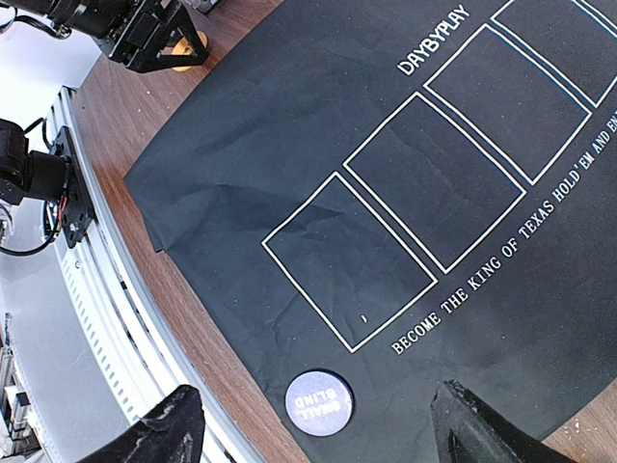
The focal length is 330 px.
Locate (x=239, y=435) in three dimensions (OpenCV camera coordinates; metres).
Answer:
(-0.061, 0.174, 0.232)

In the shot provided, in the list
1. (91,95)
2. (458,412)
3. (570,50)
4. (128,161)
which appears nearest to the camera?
(458,412)

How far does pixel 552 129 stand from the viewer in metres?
0.161

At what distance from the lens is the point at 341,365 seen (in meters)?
0.201

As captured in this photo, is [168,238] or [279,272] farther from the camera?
[168,238]

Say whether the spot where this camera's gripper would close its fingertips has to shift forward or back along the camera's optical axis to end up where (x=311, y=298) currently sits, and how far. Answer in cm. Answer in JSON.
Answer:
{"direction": "forward", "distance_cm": 12.1}

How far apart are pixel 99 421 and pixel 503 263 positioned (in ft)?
1.525

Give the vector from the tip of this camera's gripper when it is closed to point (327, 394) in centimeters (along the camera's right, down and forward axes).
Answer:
(0.8, 5.6, 10.7)

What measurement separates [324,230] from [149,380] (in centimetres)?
23.4

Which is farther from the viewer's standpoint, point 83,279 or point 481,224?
point 83,279

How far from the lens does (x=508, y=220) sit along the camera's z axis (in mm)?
170

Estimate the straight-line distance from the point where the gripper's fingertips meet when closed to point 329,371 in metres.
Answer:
0.120

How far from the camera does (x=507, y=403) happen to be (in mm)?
155

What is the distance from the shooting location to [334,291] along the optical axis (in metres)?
0.208

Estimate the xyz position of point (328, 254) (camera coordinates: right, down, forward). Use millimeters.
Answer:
(10, 17, 211)

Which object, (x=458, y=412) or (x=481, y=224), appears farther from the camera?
(x=481, y=224)

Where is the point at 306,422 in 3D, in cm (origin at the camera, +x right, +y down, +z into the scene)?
(-0.5, 13.4, 20.0)

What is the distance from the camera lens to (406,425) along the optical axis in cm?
17.9

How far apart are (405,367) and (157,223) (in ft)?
0.737

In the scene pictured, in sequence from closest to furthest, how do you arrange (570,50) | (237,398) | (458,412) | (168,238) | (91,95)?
(458,412)
(570,50)
(237,398)
(168,238)
(91,95)

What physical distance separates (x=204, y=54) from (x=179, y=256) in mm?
187

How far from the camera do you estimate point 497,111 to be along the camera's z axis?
176 millimetres

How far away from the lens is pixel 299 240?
0.720ft

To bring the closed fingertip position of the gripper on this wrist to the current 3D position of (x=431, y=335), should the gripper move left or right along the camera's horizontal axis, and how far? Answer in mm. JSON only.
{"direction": "right", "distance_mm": 70}

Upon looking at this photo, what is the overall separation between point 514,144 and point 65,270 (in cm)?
50.1

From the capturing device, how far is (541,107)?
0.164 m
